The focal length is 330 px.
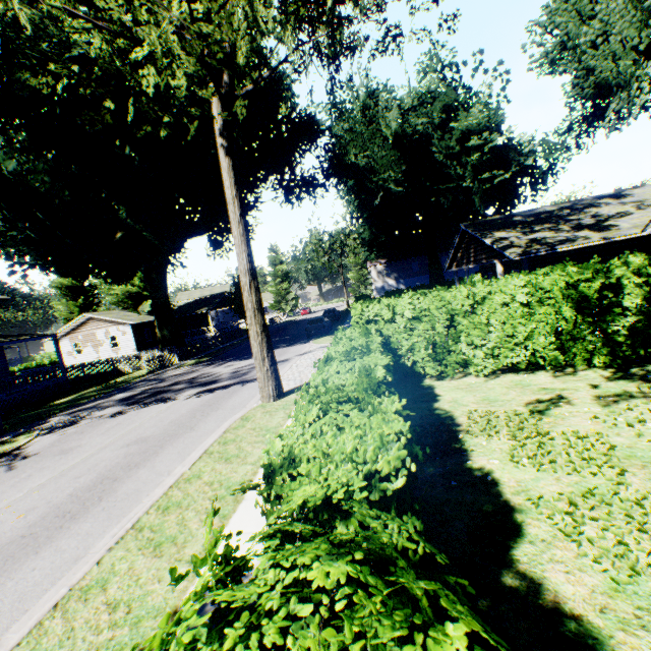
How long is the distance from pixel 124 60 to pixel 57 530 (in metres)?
16.9

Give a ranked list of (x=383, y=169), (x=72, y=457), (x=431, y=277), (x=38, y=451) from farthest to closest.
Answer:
(x=431, y=277) → (x=383, y=169) → (x=38, y=451) → (x=72, y=457)

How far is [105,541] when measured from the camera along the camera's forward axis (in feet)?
19.0

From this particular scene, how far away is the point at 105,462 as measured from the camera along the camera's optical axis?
30.8ft

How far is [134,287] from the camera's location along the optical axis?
43.8 m

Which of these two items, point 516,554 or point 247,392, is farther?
point 247,392

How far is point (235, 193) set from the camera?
11.5m

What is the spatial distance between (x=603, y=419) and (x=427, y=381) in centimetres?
498

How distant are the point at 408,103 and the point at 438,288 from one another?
33.5 meters

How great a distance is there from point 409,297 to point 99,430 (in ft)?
42.6

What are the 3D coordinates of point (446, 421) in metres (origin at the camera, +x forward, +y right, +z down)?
(7.84, 2.90, 2.32)

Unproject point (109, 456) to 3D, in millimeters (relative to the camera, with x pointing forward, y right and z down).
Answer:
(9812, -6516, 3940)

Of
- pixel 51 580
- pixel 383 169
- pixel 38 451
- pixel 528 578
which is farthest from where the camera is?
pixel 383 169

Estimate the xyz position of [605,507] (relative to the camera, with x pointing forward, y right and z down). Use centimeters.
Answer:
(443, 381, 247)

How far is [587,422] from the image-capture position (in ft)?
21.7

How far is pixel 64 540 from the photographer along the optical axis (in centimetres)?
604

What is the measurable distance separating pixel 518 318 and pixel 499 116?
101 ft

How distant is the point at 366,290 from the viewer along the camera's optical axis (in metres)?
75.8

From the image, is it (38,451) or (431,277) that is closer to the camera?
(38,451)

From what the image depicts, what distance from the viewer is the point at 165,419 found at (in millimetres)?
12453

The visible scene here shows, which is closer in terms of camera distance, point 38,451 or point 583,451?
point 583,451

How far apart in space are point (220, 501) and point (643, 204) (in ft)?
63.5

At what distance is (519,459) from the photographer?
5.78m
